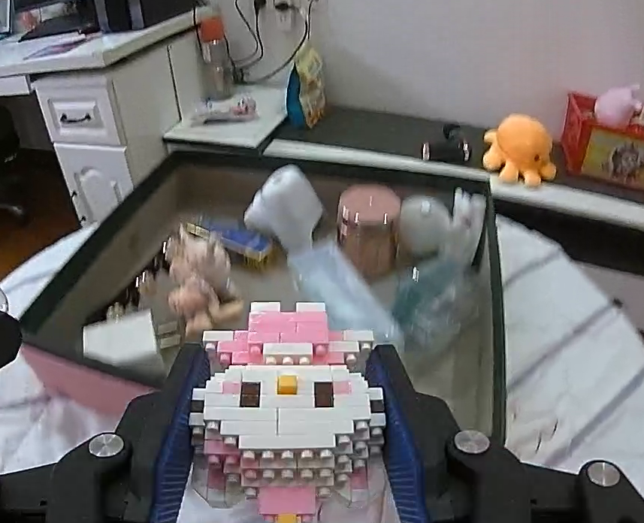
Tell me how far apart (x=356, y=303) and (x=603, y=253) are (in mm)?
1022

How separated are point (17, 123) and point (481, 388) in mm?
2445

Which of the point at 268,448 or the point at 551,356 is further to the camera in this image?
the point at 551,356

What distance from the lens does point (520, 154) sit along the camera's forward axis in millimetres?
1005

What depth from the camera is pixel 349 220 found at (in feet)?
1.033

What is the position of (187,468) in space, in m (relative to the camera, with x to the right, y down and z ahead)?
(-0.027, 0.043, 0.086)

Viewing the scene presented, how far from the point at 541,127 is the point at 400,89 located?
1.519 ft

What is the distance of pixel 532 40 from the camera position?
42.47 inches

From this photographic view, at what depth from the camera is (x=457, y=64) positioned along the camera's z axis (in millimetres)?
1194

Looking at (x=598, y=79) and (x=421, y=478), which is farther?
(x=598, y=79)

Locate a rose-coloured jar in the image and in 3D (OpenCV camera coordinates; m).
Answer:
(367, 224), at (0.031, -0.025, 0.310)

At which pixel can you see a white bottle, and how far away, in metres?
(286,201), 0.342 metres

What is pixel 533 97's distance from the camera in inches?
46.22

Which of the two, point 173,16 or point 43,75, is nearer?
point 43,75

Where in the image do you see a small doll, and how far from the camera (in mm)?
(198,282), 286 mm

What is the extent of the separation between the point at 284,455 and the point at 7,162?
74.32 inches

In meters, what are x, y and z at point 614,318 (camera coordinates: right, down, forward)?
(0.222, 0.045, 0.299)

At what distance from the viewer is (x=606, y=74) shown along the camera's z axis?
1.055 m

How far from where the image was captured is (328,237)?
1.227 ft

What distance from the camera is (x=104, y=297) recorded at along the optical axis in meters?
0.317
